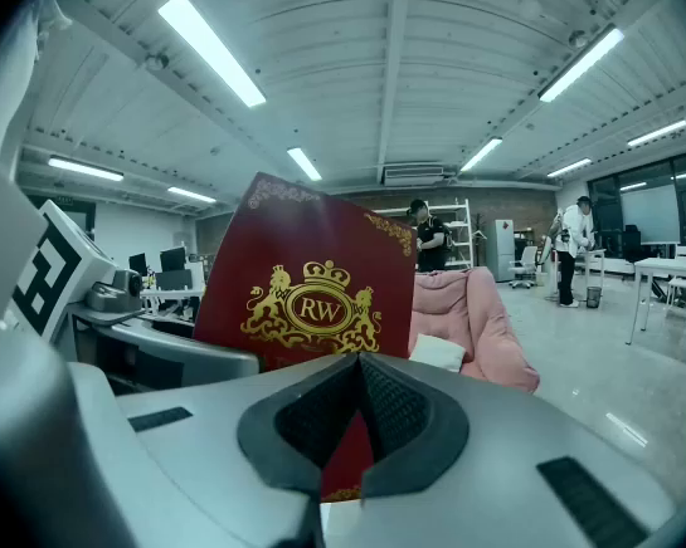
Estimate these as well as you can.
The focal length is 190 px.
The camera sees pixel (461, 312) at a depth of 0.88 m.
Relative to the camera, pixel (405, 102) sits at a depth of 1.79 m.
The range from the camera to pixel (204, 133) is 2.05 m.
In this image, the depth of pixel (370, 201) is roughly 4.33 m.
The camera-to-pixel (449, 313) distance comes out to 0.91 m.
